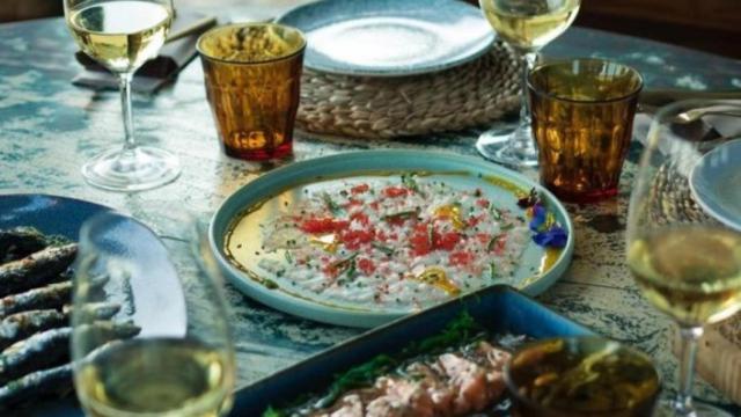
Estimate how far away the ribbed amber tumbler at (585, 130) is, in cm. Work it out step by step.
Edge pixels: (585, 58), (585, 202)
True size ≈ 11.1 cm
Apparent size = 202 - 58 = 144 px
Focal length ≈ 1930 px
Depth = focal length × true size / apparent size = 1930 × 11.1 / 144 = 148.8 cm
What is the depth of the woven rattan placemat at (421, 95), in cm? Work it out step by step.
Edge pixels: (298, 109), (520, 79)
True size ≈ 19.0 cm
Apparent size = √((520 - 298)² + (109 - 79)²) = 224 px
Depth = focal length × true size / apparent size = 1930 × 19.0 / 224 = 163.7 cm
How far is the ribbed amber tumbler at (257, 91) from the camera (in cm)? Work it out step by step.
Edge pixels: (252, 22), (252, 161)
True size ≈ 11.3 cm
Apparent size = 161 - 22 = 139 px
Depth = focal length × true size / apparent size = 1930 × 11.3 / 139 = 156.9 cm
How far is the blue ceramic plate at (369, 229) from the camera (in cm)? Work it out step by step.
Edge pixels: (219, 268), (557, 199)
True size ≈ 26.2 cm
Apparent size = √((557 - 219)² + (268 - 199)²) = 345 px
Depth = focal length × true size / apparent size = 1930 × 26.2 / 345 = 146.6 cm
